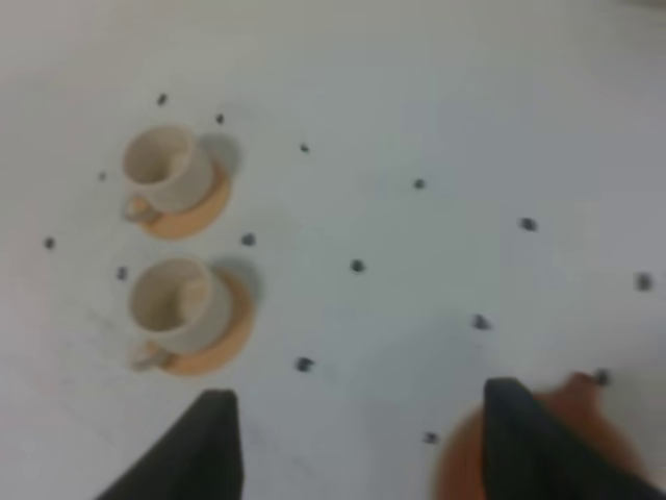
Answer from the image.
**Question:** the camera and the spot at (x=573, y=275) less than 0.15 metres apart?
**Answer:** nope

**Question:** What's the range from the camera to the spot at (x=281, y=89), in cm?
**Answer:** About 49.4 centimetres.

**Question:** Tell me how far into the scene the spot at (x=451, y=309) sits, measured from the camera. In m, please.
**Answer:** The depth is 0.381 metres.

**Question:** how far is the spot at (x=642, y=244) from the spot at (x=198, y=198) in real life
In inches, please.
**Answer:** About 11.3 inches, straight-line.

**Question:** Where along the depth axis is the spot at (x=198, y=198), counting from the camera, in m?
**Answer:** The spot at (x=198, y=198) sits about 0.447 metres away.

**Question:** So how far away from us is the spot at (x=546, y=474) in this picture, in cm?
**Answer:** About 8.7 centimetres from the camera.

